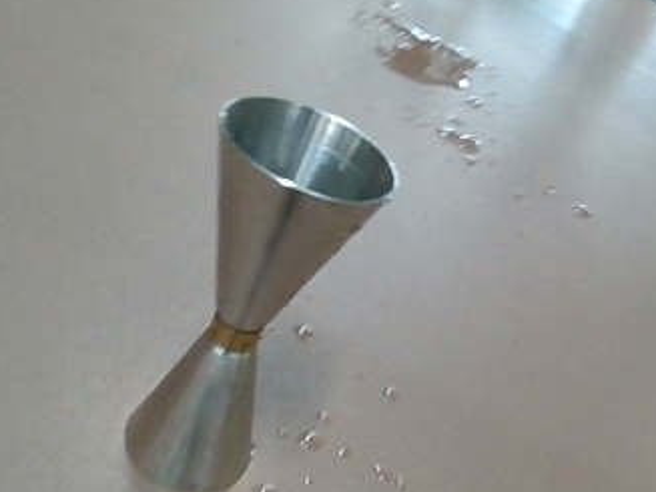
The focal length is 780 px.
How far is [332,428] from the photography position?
11.47 inches

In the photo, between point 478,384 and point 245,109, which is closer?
point 245,109

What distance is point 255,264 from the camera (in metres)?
0.20

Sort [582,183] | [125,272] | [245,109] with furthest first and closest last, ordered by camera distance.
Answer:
1. [582,183]
2. [125,272]
3. [245,109]

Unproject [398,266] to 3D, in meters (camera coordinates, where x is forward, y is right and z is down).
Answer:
(0.399, 0.037, 0.010)

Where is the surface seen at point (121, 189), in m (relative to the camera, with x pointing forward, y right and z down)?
(0.361, -0.091, -0.025)

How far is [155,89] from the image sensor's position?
0.45 metres

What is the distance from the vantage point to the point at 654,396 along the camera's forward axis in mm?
392

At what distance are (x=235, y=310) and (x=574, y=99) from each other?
0.65 m

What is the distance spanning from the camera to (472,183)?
1.690 ft

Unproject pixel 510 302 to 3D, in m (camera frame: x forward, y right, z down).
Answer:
(0.413, 0.099, 0.030)

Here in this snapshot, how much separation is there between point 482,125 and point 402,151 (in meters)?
0.13

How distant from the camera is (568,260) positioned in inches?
18.96

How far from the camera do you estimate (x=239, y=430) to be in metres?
0.25

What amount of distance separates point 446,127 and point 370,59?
97 millimetres

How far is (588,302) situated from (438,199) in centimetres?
11.0

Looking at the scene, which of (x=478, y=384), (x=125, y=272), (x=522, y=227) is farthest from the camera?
(x=522, y=227)

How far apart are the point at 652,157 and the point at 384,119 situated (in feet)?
1.11

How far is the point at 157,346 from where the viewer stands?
293 mm

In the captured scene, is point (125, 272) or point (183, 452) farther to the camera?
point (125, 272)

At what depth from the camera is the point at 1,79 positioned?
0.40m

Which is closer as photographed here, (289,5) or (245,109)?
(245,109)

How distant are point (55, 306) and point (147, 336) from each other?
0.03 metres
